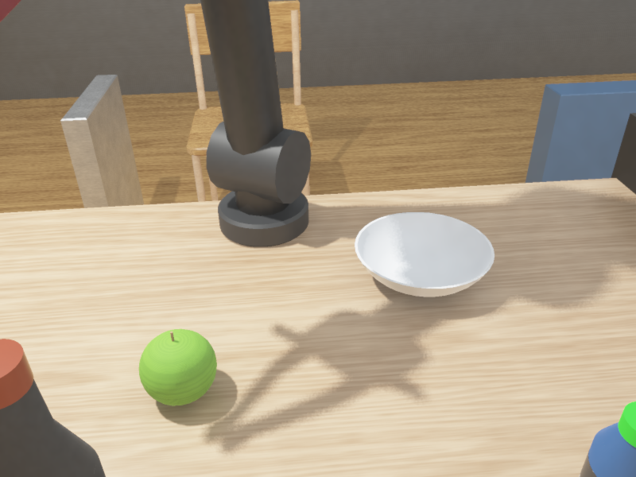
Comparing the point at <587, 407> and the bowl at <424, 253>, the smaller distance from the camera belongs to the point at <587, 407>.
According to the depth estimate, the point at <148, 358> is 504mm from the camera.
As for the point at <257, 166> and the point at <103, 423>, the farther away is the point at <257, 166>.
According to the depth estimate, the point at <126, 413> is 524mm from the camera.
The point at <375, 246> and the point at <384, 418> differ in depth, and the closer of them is the point at <384, 418>.
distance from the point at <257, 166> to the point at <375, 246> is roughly 179mm
